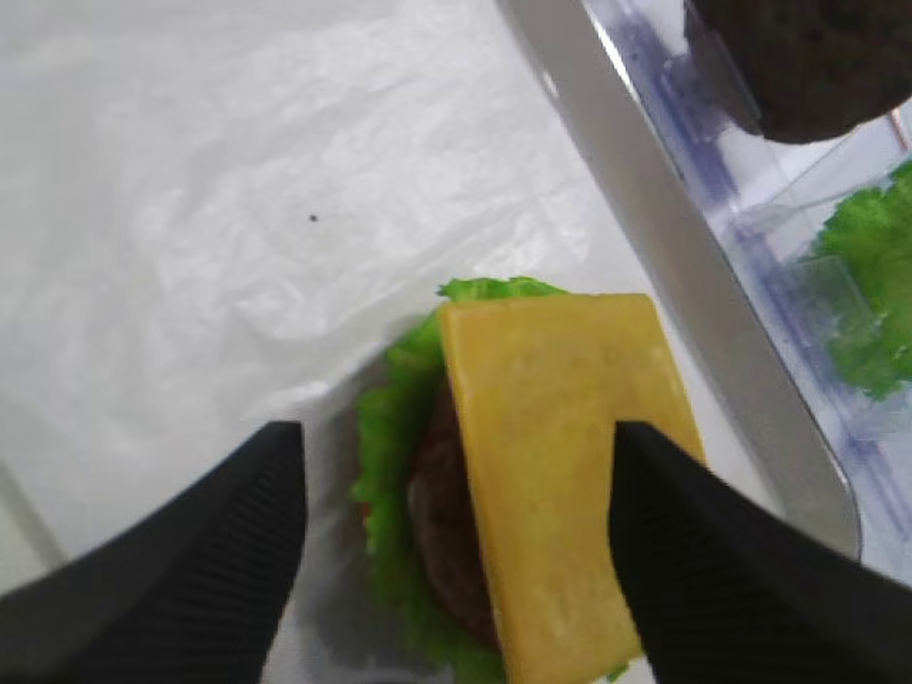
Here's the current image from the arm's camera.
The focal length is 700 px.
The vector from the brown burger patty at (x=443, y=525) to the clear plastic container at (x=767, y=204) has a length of 214 millimetres.
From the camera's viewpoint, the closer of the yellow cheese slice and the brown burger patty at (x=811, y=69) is the yellow cheese slice.
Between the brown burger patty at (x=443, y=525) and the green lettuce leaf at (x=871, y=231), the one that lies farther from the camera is the green lettuce leaf.
